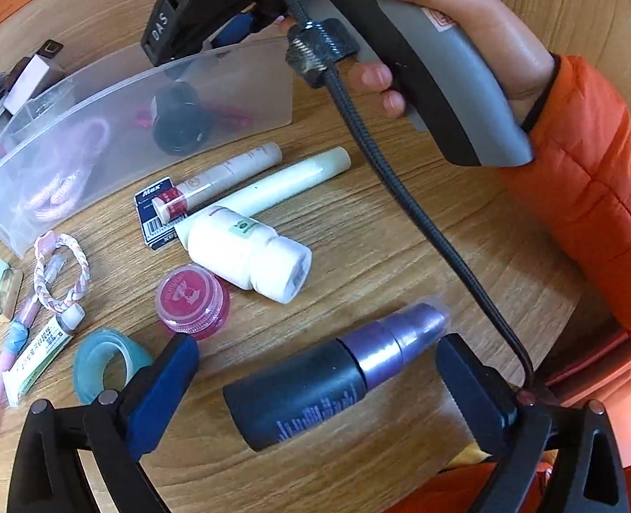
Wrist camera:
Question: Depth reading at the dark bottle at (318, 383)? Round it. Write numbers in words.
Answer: Nine centimetres

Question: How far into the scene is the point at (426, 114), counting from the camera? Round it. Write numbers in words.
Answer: Ten centimetres

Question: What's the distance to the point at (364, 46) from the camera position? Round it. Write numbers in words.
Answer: Nine centimetres

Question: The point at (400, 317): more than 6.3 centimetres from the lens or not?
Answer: Yes

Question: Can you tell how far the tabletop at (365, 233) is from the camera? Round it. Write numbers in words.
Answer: Fifteen centimetres

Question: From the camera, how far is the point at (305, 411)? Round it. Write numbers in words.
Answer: Eight centimetres

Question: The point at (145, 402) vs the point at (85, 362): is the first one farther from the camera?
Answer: No

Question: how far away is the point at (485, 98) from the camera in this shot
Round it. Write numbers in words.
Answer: Eight centimetres

